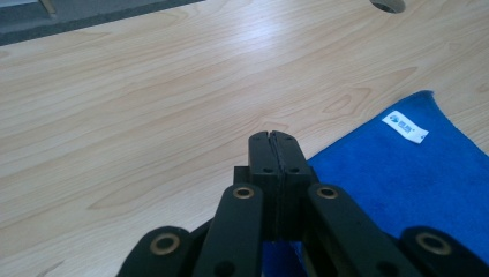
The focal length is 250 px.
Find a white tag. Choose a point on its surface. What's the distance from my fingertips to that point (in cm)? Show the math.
Where the fingertips would meet: pixel (266, 155), depth ≈ 11.4 cm
White tag: pixel (396, 120), depth ≈ 22.2 cm
Ahead = object depth − fingertip depth = 22.2 − 11.4 = 10.8 cm
Right of the fingertips ≈ 12.5 cm
Down from the fingertips ≈ -2.4 cm
Distance = √(ahead² + right² + down²) = √(10.8² + 12.5² + (-2.4)²) = 16.7 cm
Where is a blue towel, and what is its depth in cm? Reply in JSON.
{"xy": [416, 184], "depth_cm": 19.3}
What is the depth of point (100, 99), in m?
0.206
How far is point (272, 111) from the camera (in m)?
0.218
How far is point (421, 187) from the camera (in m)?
0.192
